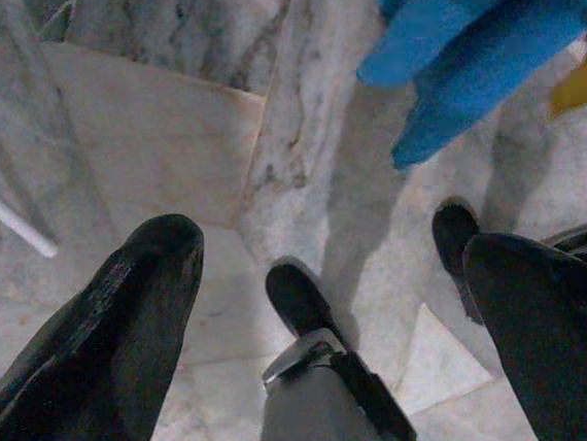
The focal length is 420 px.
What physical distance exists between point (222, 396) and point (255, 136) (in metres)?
0.395

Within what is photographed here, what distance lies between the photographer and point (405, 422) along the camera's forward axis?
0.875 ft

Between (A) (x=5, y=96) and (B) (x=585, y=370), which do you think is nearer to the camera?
(B) (x=585, y=370)

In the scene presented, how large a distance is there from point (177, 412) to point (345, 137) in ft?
1.597

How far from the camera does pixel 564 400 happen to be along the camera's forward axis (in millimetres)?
69

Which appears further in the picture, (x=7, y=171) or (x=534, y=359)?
(x=7, y=171)

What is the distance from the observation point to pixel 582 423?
6.6 cm

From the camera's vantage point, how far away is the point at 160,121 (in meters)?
0.618

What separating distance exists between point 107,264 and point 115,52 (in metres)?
0.636

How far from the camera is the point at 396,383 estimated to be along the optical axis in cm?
63.8

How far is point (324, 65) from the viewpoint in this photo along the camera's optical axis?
618 mm

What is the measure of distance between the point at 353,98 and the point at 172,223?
57.1cm

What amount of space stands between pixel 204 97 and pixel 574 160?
1.897 ft

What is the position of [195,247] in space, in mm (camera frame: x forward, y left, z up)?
(95, 22, -6)

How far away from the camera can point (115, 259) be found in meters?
0.076

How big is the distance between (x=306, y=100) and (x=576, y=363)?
0.589 metres

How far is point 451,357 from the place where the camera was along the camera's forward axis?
640 millimetres

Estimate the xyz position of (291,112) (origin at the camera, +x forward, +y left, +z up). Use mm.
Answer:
(621, 2, 161)

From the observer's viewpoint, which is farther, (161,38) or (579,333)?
(161,38)

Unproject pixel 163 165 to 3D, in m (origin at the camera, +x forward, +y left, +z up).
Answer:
(0.620, 0.192, 0.081)

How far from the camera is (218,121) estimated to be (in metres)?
0.619
